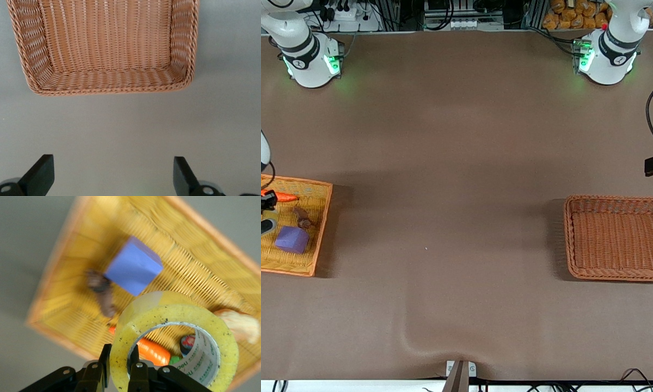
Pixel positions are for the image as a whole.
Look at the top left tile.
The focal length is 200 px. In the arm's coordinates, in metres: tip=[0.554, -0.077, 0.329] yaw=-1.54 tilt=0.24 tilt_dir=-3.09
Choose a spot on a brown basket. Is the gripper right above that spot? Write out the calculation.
Brown basket: pixel (109, 89)
Going straight down, the gripper lands at: (121, 73)
Error right in the picture ≈ -0.025 m
Error up in the picture ≈ -0.022 m
Picture right, in the arm's axes = (cos(yaw), sin(yaw)) = (cos(-1.54), sin(-1.54)) = (0.031, -1.000)
Picture up, in the arm's axes = (-sin(yaw), cos(yaw)) = (1.000, 0.031)
Move = error right × picture right + error up × picture up = -0.025 × (0.031, -1.000) + (-0.022) × (1.000, 0.031) = (-0.023, 0.024) m
Target = tip + move = (0.554, -0.077) + (-0.023, 0.024) = (0.531, -0.053) m
Length of the move = √((-0.023)² + 0.024²) = 0.033 m
Lined up (within 0.02 m)? 0.033 ≥ 0.02, so no
